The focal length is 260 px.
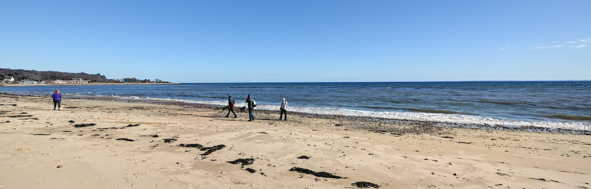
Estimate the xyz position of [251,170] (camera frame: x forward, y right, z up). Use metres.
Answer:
(5.35, -0.91, -1.58)

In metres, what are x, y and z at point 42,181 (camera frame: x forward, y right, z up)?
(4.21, -4.16, -1.44)

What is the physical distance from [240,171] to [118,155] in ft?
10.3

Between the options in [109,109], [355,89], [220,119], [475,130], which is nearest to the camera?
[475,130]

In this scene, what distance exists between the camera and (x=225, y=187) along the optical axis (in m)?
4.41

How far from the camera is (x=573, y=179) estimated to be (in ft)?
17.7

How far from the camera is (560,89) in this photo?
2105 inches

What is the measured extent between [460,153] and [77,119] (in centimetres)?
1541

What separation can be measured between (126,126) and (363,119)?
39.1ft

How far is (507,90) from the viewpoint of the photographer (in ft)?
161

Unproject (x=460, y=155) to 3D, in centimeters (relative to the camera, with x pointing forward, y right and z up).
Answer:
(707, 457, -168)

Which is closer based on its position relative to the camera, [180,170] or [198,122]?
[180,170]

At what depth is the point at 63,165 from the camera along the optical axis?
16.8 feet

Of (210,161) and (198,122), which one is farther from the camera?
(198,122)

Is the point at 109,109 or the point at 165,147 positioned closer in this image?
the point at 165,147

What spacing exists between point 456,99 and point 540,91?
98.6 feet

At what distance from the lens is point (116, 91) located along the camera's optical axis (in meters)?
59.3

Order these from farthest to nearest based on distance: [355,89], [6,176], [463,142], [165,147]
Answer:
[355,89] > [463,142] > [165,147] > [6,176]

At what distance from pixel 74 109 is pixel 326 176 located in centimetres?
1994

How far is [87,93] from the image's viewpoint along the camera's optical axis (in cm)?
4712

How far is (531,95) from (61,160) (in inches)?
1839

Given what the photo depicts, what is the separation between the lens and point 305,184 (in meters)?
4.68

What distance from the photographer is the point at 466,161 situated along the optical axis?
6.52 metres
